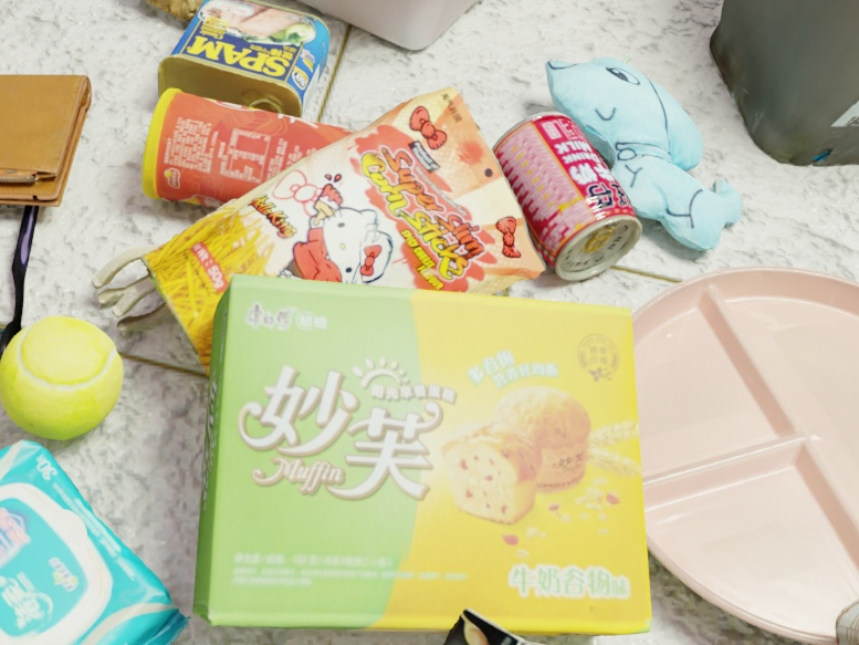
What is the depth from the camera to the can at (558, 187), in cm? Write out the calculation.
Opposite edges: (528, 118), (605, 271)
Physical size across the view ≈ 11.0 cm
Apparent size = √((605 − 528)² + (271 − 118)²) = 171 px
Focal length ≈ 1010 px
Depth = focal length × physical size ÷ apparent size = 1010 × 11.0 ÷ 171 = 65.0 cm
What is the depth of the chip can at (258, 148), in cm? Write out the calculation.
Opposite edges: (161, 94), (344, 137)
Physical size across the view ≈ 11.9 cm
Apparent size = √((344 − 161)² + (137 − 94)²) = 188 px
Depth = focal length × physical size ÷ apparent size = 1010 × 11.9 ÷ 188 = 63.9 cm
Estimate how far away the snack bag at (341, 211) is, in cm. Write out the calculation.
Opposite edges: (185, 336), (504, 175)
Physical size across the view ≈ 20.4 cm
Apparent size = √((504 − 185)² + (336 − 175)²) = 357 px
Depth = focal length × physical size ÷ apparent size = 1010 × 20.4 ÷ 357 = 57.7 cm
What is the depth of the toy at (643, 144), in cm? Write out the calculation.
Opposite edges: (564, 61), (708, 250)
Physical size across the view ≈ 16.5 cm
Apparent size = √((708 − 564)² + (250 − 61)²) = 238 px
Depth = focal length × physical size ÷ apparent size = 1010 × 16.5 ÷ 238 = 70.0 cm
